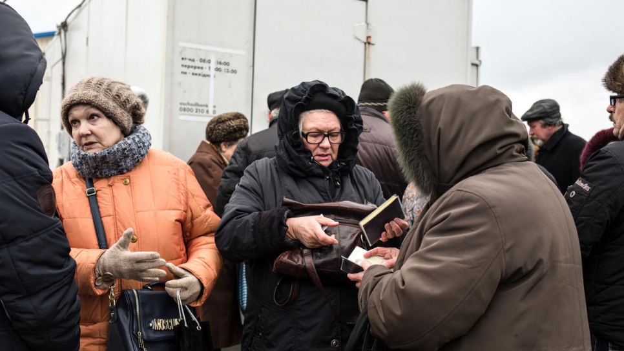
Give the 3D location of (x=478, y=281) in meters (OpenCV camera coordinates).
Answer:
(0.48, 0.30, 1.58)

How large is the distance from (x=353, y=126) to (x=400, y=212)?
0.56 metres

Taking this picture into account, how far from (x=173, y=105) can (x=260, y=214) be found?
2.04 m

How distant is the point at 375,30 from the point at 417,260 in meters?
3.74

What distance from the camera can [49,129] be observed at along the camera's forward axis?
7918mm

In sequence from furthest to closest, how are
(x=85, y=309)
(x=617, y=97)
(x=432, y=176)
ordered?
(x=617, y=97) > (x=85, y=309) > (x=432, y=176)

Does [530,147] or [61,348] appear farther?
[530,147]

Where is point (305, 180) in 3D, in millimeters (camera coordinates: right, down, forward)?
(-30, 22, 2646)

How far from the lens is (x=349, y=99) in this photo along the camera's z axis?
2738mm

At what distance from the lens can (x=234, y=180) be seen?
12.6 feet

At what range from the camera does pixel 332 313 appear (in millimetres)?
2389

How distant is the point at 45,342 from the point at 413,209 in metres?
2.11

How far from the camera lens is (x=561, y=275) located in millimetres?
1635

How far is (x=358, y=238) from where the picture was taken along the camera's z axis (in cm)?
241

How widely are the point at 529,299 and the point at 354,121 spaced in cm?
138

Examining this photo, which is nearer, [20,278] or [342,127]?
[20,278]

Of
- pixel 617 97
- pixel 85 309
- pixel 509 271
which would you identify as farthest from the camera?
pixel 617 97

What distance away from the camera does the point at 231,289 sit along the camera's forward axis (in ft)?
13.8

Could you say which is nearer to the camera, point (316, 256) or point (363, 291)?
point (363, 291)

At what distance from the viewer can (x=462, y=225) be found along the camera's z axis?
1623 mm

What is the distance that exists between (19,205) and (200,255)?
3.29 feet

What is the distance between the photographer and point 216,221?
2721 mm

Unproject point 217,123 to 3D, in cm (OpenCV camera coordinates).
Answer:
(-73, -41, 425)
